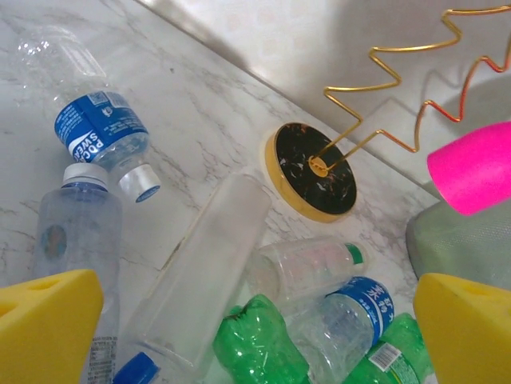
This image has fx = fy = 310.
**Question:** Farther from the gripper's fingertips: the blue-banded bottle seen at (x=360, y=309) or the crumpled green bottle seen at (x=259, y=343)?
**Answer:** The blue-banded bottle

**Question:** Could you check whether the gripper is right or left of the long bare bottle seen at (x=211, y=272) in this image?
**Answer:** Right

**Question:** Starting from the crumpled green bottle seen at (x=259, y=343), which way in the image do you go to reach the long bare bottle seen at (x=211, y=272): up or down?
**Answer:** Up

